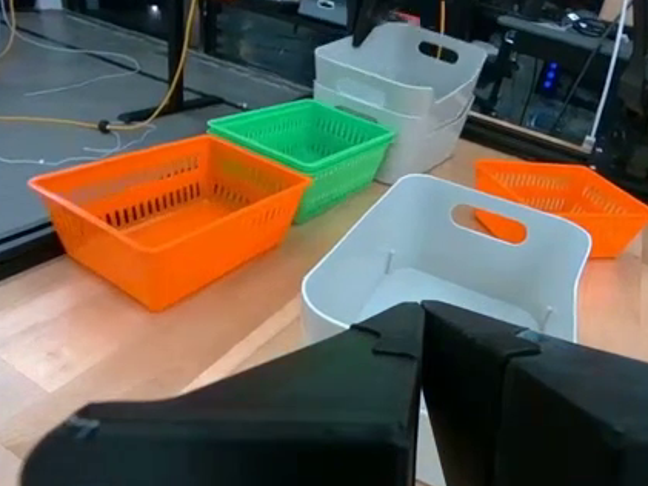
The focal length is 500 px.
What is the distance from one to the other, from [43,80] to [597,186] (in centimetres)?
324.2

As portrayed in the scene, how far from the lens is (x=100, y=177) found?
1.281 feet

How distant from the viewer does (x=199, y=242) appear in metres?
0.33

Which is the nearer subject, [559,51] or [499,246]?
[499,246]

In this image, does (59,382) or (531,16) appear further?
(531,16)

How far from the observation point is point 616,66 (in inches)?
37.39

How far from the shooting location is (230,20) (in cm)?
358.2

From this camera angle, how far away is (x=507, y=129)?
29.97 inches

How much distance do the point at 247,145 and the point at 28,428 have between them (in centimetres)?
27.7

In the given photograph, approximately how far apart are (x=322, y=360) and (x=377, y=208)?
27.1 centimetres

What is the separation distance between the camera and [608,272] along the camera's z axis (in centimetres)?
46.1

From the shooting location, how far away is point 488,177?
0.49 meters

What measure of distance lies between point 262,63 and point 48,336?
3537mm

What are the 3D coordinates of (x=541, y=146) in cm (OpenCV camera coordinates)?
(33.7, -14.9, 74.0)

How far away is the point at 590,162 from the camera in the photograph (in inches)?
27.90

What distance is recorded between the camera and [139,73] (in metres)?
3.38

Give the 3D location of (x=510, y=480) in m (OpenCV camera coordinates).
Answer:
(0.023, 0.029, 0.059)

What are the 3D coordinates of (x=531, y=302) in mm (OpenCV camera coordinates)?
(162, 46, 373)

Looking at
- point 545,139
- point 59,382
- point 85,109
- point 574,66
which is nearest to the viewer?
point 59,382

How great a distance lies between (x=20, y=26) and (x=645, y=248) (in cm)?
423.2

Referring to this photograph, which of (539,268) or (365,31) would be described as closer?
(539,268)

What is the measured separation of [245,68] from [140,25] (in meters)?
0.76

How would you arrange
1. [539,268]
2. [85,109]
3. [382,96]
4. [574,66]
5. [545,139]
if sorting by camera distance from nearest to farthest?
1. [539,268]
2. [382,96]
3. [545,139]
4. [574,66]
5. [85,109]
